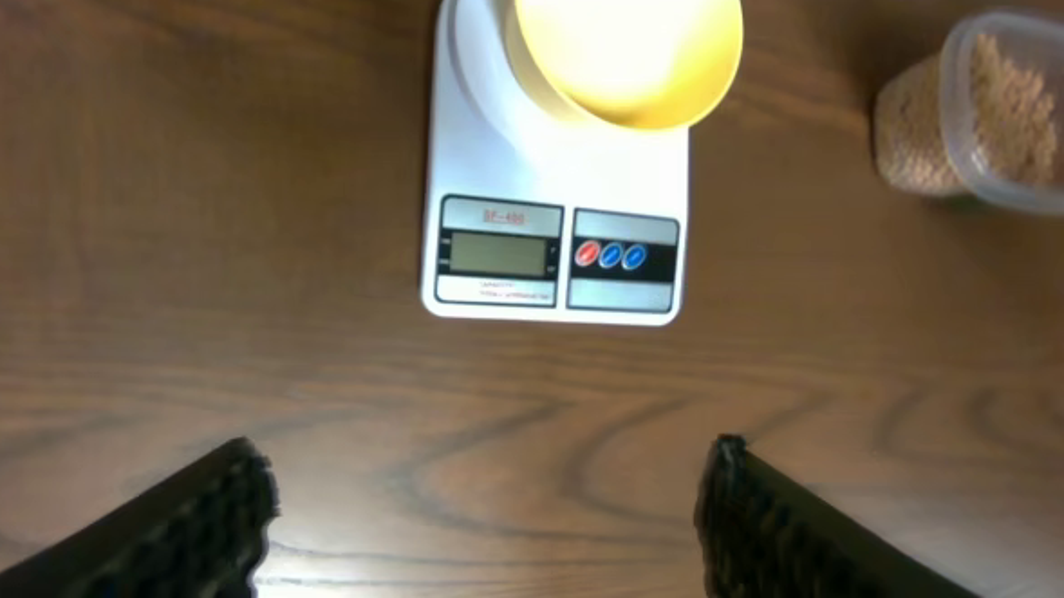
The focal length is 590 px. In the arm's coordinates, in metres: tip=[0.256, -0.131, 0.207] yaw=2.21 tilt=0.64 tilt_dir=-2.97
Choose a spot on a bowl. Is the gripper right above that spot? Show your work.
Bowl: pixel (625, 29)
Spot straight below the gripper: (352, 382)
Gap right in the image ≈ 0.131 m
Gap up in the image ≈ 0.188 m
Image right, in the arm's axes = (cos(yaw), sin(yaw)) = (cos(2.21), sin(2.21)) = (-0.597, 0.803)
Image up, in the arm's axes = (-sin(yaw), cos(yaw)) = (-0.803, -0.597)
Move = gap right × image right + gap up × image up = 0.131 × (-0.597, 0.803) + 0.188 × (-0.803, -0.597) = (-0.229, -0.007) m
Target = tip + move = (0.256, -0.131) + (-0.229, -0.007) = (0.027, -0.138) m
Length of the move = √((-0.229)² + (-0.007)²) = 0.229 m
Lined up (within 0.02 m)? 0.229 ≥ 0.02, so no
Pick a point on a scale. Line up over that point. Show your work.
Scale: pixel (560, 219)
Spot straight below the gripper: (352, 382)
Gap right in the image ≈ 0.104 m
Gap up in the image ≈ 0.087 m
Image right, in the arm's axes = (cos(yaw), sin(yaw)) = (cos(2.21), sin(2.21)) = (-0.597, 0.803)
Image up, in the arm's axes = (-sin(yaw), cos(yaw)) = (-0.803, -0.597)
Move = gap right × image right + gap up × image up = 0.104 × (-0.597, 0.803) + 0.087 × (-0.803, -0.597) = (-0.132, 0.032) m
Target = tip + move = (0.256, -0.131) + (-0.132, 0.032) = (0.124, -0.099) m
Length of the move = √((-0.132)² + 0.032²) = 0.136 m
Lined up to begin with (within 0.02 m)? 0.136 ≥ 0.02, so no
